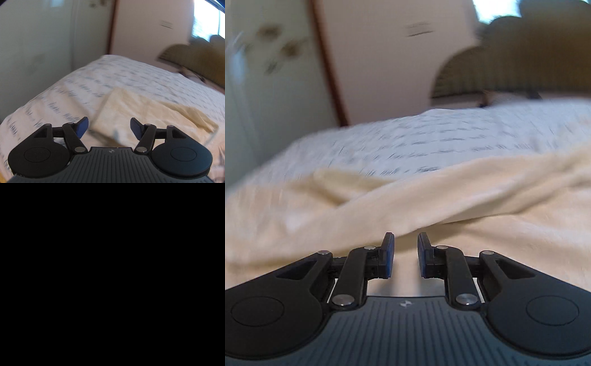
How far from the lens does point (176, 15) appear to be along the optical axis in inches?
35.57

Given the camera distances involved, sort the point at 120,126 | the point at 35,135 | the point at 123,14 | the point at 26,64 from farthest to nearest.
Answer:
the point at 123,14 > the point at 26,64 > the point at 120,126 > the point at 35,135

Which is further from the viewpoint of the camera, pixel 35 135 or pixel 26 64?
pixel 26 64

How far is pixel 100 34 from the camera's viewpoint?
1.149m

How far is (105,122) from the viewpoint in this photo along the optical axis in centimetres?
23.2

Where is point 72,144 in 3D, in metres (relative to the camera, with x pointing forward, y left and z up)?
(0.066, 0.028, -0.035)

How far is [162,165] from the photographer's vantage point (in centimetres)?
4.3

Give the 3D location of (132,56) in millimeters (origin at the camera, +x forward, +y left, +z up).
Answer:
(1477, -316, 566)

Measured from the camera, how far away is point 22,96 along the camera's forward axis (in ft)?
1.560

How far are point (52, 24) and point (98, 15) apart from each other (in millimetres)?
635

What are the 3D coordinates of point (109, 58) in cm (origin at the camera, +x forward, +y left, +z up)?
(67.2, 1.1, 24.3)

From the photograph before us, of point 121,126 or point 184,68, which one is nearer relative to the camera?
point 121,126

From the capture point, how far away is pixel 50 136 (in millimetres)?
71

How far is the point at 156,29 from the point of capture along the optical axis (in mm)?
1138

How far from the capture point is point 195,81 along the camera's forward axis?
2.713 ft

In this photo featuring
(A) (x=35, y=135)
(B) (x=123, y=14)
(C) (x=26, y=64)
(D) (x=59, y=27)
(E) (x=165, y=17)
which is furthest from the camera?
(B) (x=123, y=14)

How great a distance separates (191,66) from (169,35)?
531 mm

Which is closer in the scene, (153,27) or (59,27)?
(59,27)

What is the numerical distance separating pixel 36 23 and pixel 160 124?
0.758m

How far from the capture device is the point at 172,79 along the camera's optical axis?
0.575m

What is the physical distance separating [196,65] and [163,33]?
2.106 feet

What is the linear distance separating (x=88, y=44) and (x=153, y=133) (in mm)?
1119

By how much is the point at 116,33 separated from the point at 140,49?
422 millimetres
